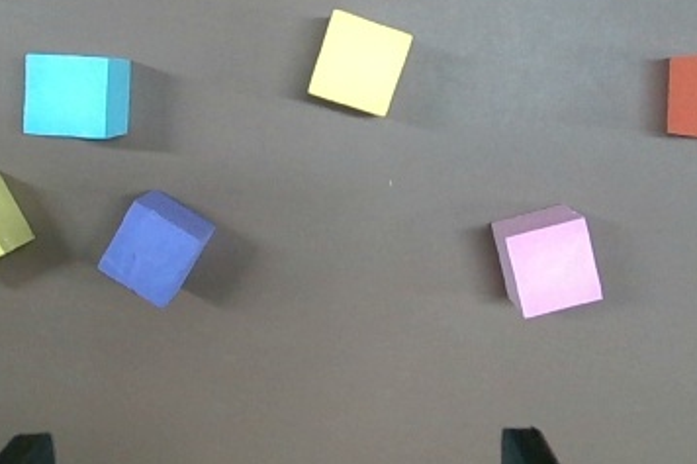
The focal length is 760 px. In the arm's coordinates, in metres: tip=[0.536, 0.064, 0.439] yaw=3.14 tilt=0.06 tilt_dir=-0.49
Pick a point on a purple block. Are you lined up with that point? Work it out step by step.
Purple block: pixel (159, 241)
Where the gripper would land: (342, 187)
Offset right in the image ≈ -0.133 m
Offset up in the image ≈ -0.031 m
Image right, in the arm's axes = (cos(yaw), sin(yaw)) = (cos(3.14), sin(3.14)) = (-1.000, 0.002)
Image up, in the arm's axes = (-sin(yaw), cos(yaw)) = (-0.002, -1.000)
Move = offset right × image right + offset up × image up = -0.133 × (-1.000, 0.002) + (-0.031) × (-0.002, -1.000) = (0.133, 0.031) m
Goal = tip + move = (0.536, 0.064) + (0.133, 0.031) = (0.669, 0.095) m
Distance to move = √(0.133² + 0.031²) = 0.137 m
Lined up (within 0.02 m)? 0.137 ≥ 0.02, so no
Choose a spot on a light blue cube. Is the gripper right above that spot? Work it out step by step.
Light blue cube: pixel (77, 91)
Where the gripper would land: (342, 187)
Offset right in the image ≈ -0.189 m
Offset up in the image ≈ 0.080 m
Image right, in the arm's axes = (cos(yaw), sin(yaw)) = (cos(3.14), sin(3.14)) = (-1.000, 0.002)
Image up, in the arm's axes = (-sin(yaw), cos(yaw)) = (-0.002, -1.000)
Move = offset right × image right + offset up × image up = -0.189 × (-1.000, 0.002) + 0.080 × (-0.002, -1.000) = (0.189, -0.080) m
Goal = tip + move = (0.536, 0.064) + (0.189, -0.080) = (0.725, -0.016) m
Distance to move = √(0.189² + (-0.080)²) = 0.205 m
Lined up (within 0.02 m)? 0.205 ≥ 0.02, so no
